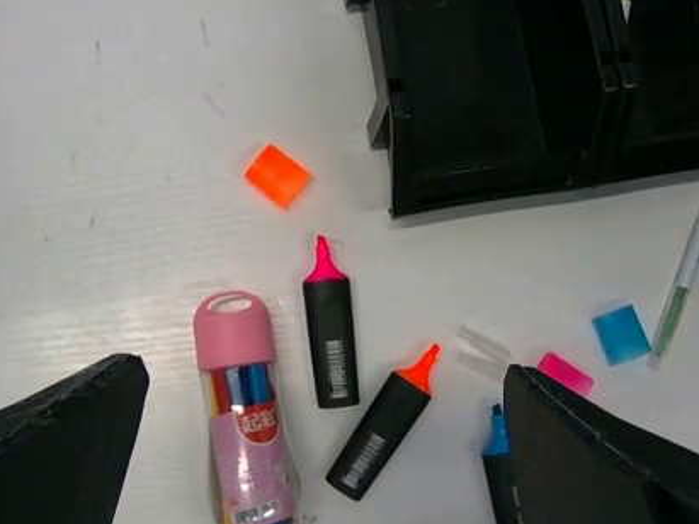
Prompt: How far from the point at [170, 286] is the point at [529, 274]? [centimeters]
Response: 21.5 centimeters.

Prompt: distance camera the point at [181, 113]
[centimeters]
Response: 40.4 centimeters.

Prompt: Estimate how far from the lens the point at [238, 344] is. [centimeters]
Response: 35.0 centimeters.

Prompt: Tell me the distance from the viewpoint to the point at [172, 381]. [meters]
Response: 0.379 meters.

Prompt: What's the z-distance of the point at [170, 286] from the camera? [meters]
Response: 0.388 meters.

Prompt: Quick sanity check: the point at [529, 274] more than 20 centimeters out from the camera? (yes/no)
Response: Yes.

